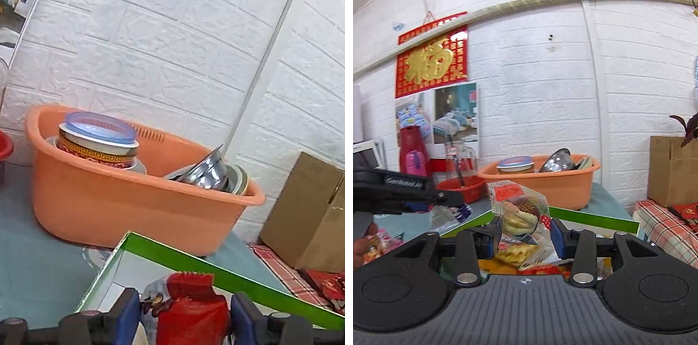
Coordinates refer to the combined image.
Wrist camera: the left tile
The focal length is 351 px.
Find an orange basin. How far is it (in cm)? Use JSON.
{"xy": [130, 196], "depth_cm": 37.0}
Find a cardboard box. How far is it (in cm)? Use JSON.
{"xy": [318, 214], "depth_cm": 73.1}
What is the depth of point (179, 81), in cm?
58.9
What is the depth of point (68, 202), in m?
0.366
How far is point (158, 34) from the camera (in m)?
0.527
